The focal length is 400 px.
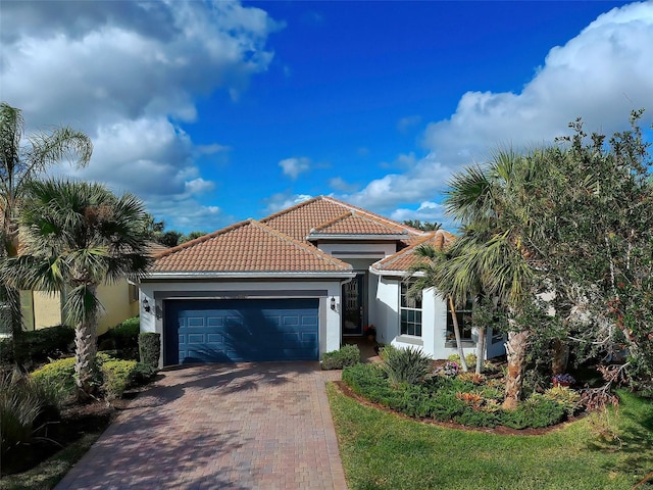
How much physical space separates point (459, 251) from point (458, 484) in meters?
5.89

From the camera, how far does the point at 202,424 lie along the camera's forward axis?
9164mm

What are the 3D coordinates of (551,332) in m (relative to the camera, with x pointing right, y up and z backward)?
(2.91, -1.13, -5.15)

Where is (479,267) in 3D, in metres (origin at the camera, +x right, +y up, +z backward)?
(3.37, -0.51, -8.80)

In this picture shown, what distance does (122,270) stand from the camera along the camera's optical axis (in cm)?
1095

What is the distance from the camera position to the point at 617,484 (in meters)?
6.38

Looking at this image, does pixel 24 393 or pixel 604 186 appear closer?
pixel 604 186

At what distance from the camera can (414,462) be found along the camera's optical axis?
23.5 ft

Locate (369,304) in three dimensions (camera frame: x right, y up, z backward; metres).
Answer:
(1.99, -2.75, -18.31)

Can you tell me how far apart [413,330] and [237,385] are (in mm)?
6867

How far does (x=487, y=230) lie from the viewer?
9297 mm

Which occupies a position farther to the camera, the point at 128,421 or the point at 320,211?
the point at 320,211

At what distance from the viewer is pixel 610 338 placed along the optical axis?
4.91m

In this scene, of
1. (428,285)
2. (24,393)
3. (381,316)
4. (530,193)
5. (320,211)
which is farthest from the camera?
(320,211)

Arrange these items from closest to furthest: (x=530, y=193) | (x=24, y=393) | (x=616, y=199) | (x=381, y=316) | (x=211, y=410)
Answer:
(x=616, y=199), (x=530, y=193), (x=24, y=393), (x=211, y=410), (x=381, y=316)

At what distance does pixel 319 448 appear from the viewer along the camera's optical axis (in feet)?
26.2

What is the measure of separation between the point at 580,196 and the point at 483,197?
411cm

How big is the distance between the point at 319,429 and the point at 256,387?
3406 millimetres

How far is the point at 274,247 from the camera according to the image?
15.3m

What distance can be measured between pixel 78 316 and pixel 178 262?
14.7 ft

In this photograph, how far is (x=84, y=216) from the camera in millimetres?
9852

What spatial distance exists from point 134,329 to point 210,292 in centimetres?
542

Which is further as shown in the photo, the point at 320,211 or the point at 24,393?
the point at 320,211
